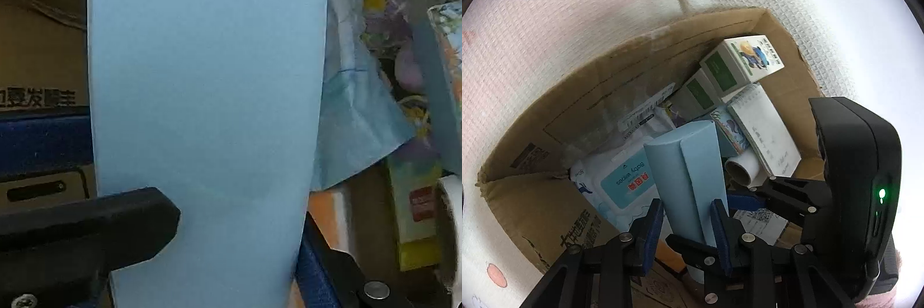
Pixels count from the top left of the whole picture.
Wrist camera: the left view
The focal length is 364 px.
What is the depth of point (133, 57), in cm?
9.0
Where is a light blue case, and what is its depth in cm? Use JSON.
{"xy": [205, 173], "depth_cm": 9.8}
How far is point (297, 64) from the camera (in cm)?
8.9
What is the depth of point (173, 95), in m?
0.09
